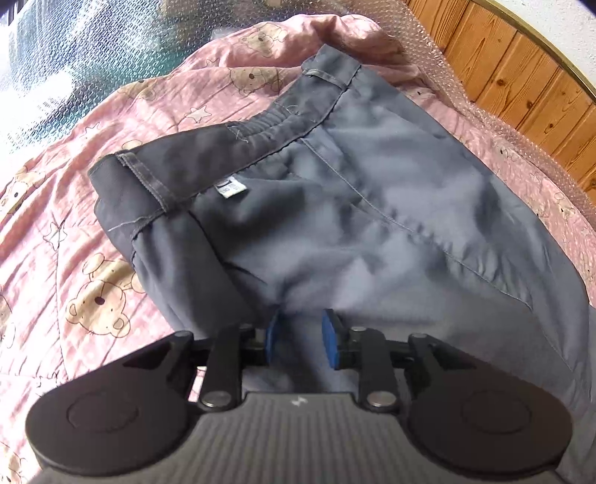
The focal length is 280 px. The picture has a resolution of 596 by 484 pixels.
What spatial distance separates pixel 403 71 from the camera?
34.1 cm

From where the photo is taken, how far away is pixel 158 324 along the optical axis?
5.82 inches

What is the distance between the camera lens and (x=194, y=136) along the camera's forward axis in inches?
6.79

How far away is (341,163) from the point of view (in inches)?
8.89

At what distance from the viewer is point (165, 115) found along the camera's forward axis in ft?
0.761

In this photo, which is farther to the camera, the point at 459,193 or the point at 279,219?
the point at 459,193

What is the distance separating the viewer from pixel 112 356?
0.132m

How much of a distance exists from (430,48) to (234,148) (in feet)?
1.145

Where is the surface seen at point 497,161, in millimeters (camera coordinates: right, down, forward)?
(299, -141, 328)

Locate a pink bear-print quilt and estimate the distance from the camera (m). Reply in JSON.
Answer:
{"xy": [74, 238], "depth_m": 0.158}

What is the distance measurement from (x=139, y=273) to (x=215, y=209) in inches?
2.40

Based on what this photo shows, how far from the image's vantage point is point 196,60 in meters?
0.270

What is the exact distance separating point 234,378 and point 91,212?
0.189 meters

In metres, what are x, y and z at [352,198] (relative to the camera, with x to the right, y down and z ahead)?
(0.040, -0.043, 0.212)

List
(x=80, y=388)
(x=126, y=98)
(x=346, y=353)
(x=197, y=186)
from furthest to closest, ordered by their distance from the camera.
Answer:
(x=126, y=98) → (x=197, y=186) → (x=346, y=353) → (x=80, y=388)

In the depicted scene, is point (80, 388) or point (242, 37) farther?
point (242, 37)

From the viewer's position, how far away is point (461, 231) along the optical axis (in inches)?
7.88

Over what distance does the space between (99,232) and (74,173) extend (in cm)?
7.8
